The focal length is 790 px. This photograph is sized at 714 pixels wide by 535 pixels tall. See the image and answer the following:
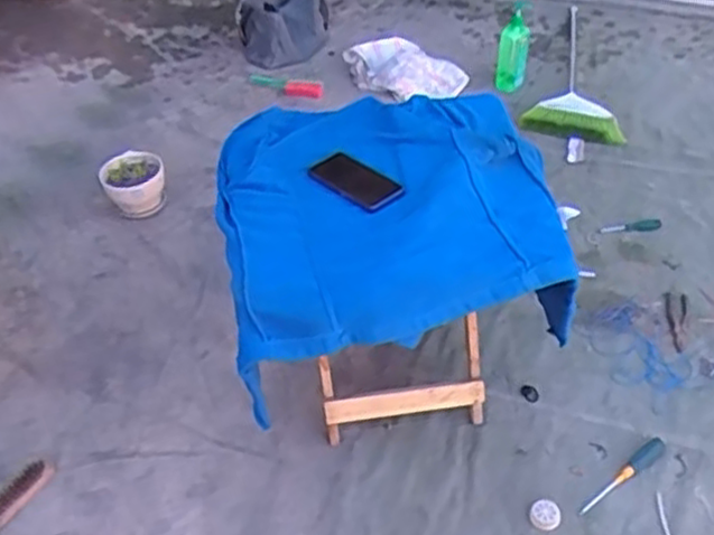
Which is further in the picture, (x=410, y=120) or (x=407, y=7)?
(x=407, y=7)

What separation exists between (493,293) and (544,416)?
19.21 inches

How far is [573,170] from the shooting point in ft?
6.095

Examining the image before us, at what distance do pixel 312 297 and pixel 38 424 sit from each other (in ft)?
2.803

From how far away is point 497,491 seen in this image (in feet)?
4.477

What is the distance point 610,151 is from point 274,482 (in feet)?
3.654

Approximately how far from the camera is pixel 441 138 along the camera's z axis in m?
1.250

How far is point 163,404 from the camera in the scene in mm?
1590

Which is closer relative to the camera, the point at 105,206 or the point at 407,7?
the point at 105,206

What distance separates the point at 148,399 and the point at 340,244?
70.2 cm

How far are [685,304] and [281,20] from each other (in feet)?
4.089

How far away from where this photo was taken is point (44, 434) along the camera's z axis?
5.191ft

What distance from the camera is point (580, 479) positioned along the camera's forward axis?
1.362 meters

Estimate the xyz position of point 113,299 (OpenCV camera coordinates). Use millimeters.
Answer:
(-557, 73, 1817)

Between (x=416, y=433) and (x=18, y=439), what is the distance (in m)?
0.796

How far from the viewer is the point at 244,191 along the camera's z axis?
1232 millimetres

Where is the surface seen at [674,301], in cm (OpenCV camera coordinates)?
(64.3, 6.9, 158.8)

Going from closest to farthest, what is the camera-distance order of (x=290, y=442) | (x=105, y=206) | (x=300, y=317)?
(x=300, y=317) < (x=290, y=442) < (x=105, y=206)

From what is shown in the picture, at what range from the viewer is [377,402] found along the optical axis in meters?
1.431

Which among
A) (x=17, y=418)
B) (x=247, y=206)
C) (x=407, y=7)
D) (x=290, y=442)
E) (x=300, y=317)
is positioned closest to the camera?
(x=300, y=317)

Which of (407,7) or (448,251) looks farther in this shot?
(407,7)

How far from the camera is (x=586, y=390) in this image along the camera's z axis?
1482 millimetres

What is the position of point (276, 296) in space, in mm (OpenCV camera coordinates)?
(-110, 39, 1077)
